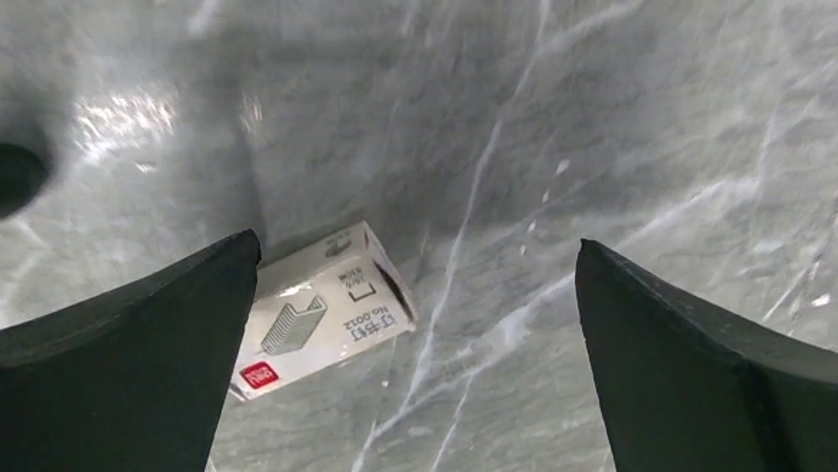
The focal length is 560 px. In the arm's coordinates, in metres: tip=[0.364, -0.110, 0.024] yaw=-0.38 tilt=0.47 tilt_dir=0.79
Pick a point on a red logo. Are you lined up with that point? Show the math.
Red logo: at (259, 374)
Going straight down, the gripper lands at: (408, 222)
Offset right in the picture: about -0.044 m
Offset up in the picture: about -0.037 m
Picture right, in the arm's axes = (cos(yaw), sin(yaw)) = (cos(-0.38), sin(-0.38)) = (0.929, -0.371)
Picture up, in the arm's axes = (-sin(yaw), cos(yaw)) = (0.371, 0.929)
Move = offset right * picture right + offset up * picture up = -0.044 * (0.929, -0.371) + (-0.037) * (0.371, 0.929) = (-0.055, -0.018) m
Goal = tip + move = (0.364, -0.110) + (-0.055, -0.018) = (0.309, -0.128) m
Distance to move = sqrt((-0.055)^2 + (-0.018)^2) = 0.058 m
Lined up (within 0.02 m)? 0.058 >= 0.02, so no
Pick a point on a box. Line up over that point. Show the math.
Box: at (332, 299)
Going straight down, the gripper lands at: (408, 222)
Offset right in the picture: about -0.023 m
Offset up in the picture: about -0.013 m
Picture right, in the arm's axes = (cos(yaw), sin(yaw)) = (cos(-0.38), sin(-0.38)) = (0.929, -0.371)
Picture up, in the arm's axes = (-sin(yaw), cos(yaw)) = (0.371, 0.929)
Move = offset right * picture right + offset up * picture up = -0.023 * (0.929, -0.371) + (-0.013) * (0.371, 0.929) = (-0.026, -0.004) m
Goal = tip + move = (0.364, -0.110) + (-0.026, -0.004) = (0.338, -0.114) m
Distance to move = sqrt((-0.026)^2 + (-0.004)^2) = 0.026 m
Already lined up (within 0.02 m)? 0.026 >= 0.02, so no
